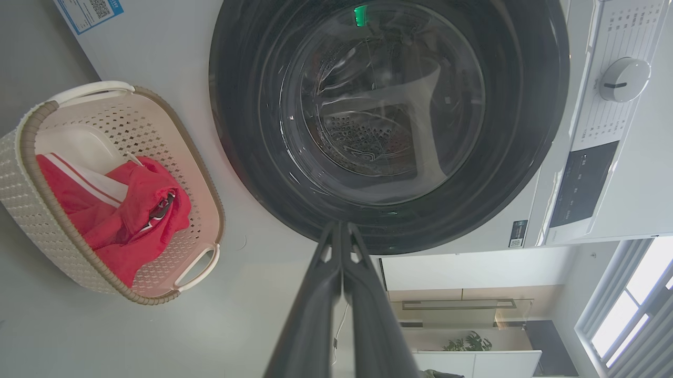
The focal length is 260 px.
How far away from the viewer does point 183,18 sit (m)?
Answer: ~0.330 meters
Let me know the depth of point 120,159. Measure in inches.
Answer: ~16.4 inches
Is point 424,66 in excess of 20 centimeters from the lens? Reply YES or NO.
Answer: YES
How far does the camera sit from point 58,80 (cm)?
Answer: ~35.7 centimeters
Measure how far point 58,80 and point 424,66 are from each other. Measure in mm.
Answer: ~541 millimeters
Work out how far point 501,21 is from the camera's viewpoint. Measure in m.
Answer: ~0.283 meters
